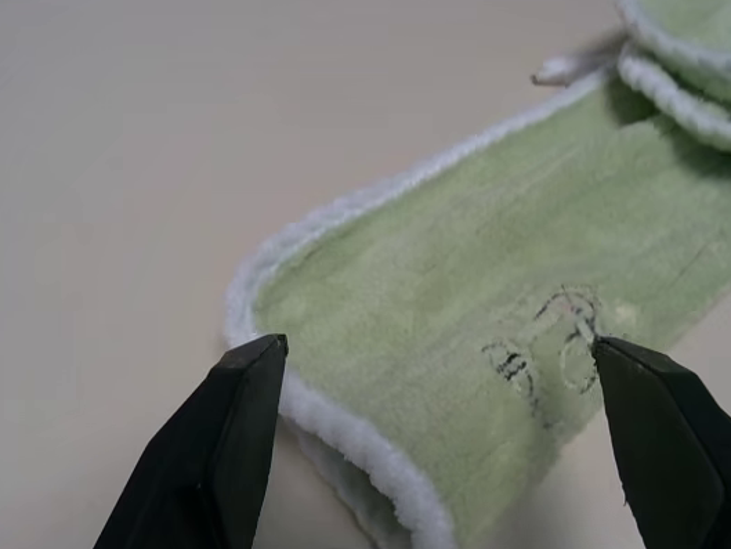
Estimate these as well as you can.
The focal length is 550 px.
Measure the surface at [628, 380] to the surface at [525, 32], straight line. (in mm) A rough figure will do.
Answer: 283
Give me the depth of the surface at [628, 380]. (in mm) A rough figure will do.
Answer: 103
Check which of the surface at [629, 526] and the surface at [492, 275] is farther from the camera.
Answer: surface at [492, 275]
What is the distance between the surface at [629, 526] and the surface at [466, 306], measured point to point in mm? A rough figure will do.
Answer: 77
Depth order question: does the surface at [371, 360] come after the surface at [525, 32] going away from the camera? True or false?
Answer: false
